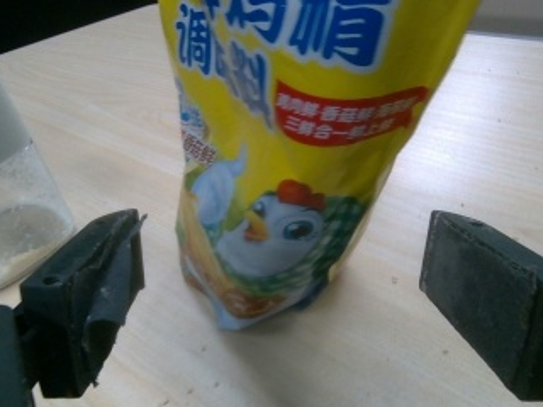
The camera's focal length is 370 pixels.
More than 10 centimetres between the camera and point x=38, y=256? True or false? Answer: True.
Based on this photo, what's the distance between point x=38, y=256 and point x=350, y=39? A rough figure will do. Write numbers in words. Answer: Twenty-one centimetres.
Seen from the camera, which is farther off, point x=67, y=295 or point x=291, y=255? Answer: Point x=291, y=255.
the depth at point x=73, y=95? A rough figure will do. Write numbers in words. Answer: Forty centimetres.
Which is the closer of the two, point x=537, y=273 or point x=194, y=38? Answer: Point x=537, y=273.
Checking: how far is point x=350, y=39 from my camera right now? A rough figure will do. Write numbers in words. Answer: Eight centimetres.
